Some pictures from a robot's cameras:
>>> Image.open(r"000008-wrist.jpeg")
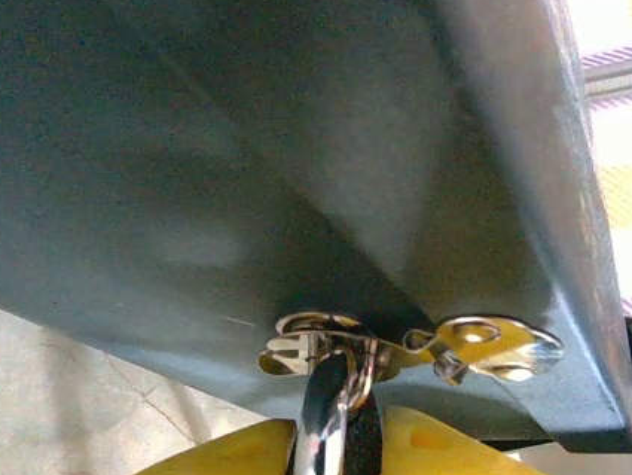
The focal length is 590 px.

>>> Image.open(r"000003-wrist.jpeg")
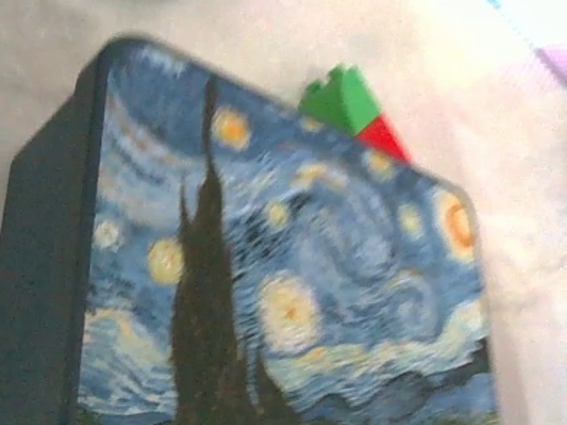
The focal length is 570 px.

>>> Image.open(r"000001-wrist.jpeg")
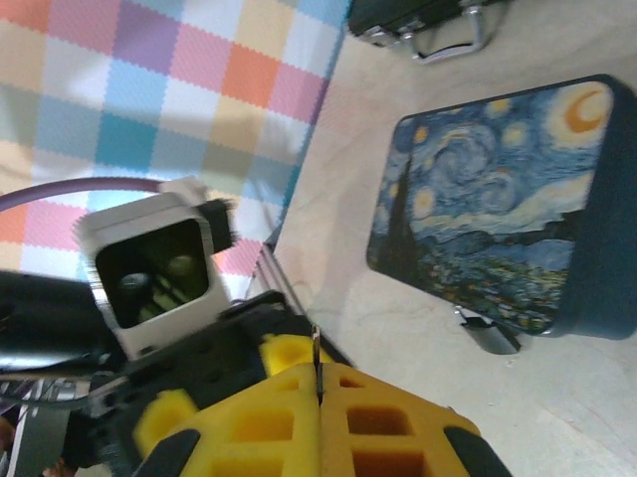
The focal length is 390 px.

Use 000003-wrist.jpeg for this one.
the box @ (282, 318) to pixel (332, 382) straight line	1 in
